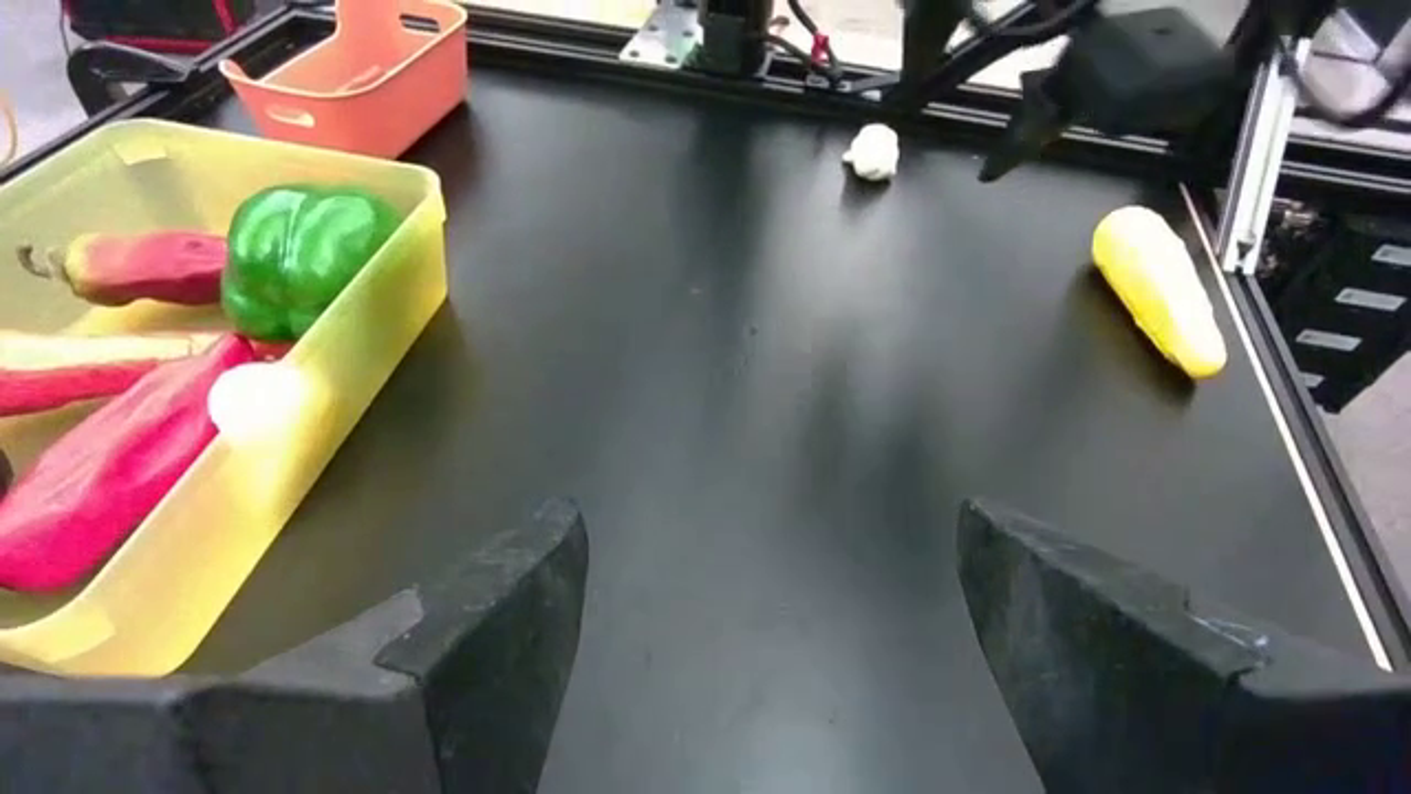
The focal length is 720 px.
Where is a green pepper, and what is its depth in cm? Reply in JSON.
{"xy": [309, 239], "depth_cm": 30.9}
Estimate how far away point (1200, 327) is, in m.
0.38
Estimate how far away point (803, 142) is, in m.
0.53
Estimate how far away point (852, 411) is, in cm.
35.9
